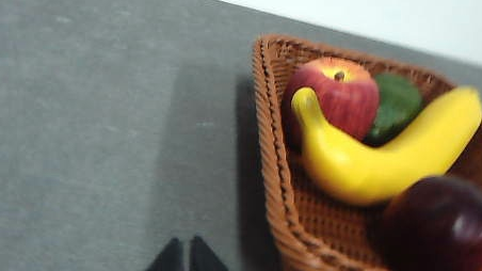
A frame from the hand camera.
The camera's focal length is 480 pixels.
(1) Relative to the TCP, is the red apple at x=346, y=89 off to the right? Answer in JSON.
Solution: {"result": true}
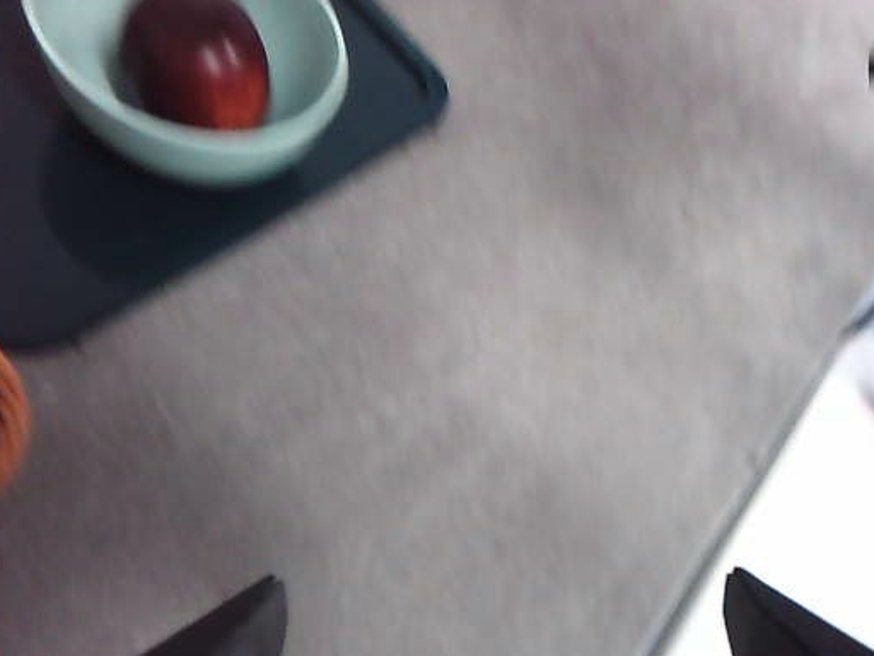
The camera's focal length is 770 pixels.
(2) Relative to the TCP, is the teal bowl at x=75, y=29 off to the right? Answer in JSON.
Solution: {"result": false}
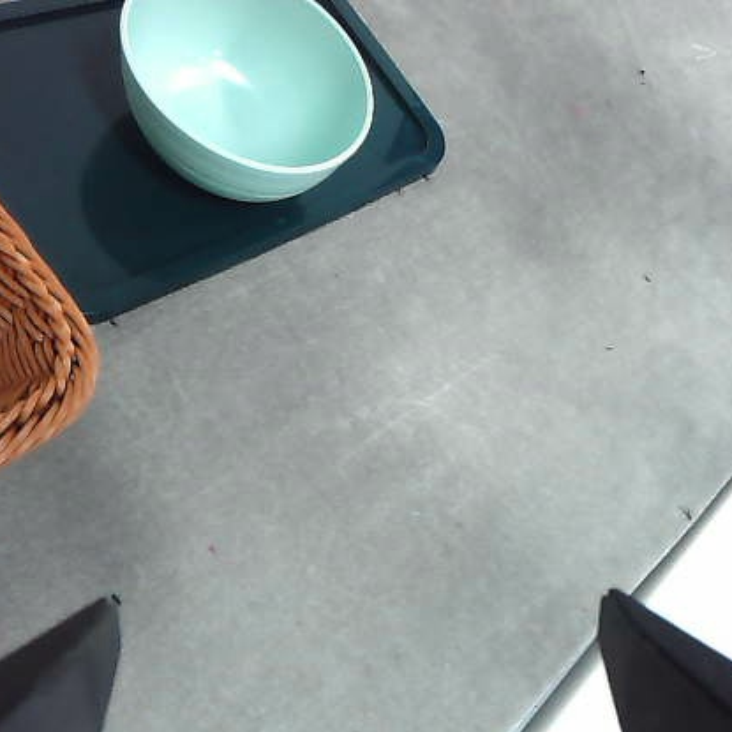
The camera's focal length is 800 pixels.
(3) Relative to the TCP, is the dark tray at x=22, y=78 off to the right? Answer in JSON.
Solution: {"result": false}
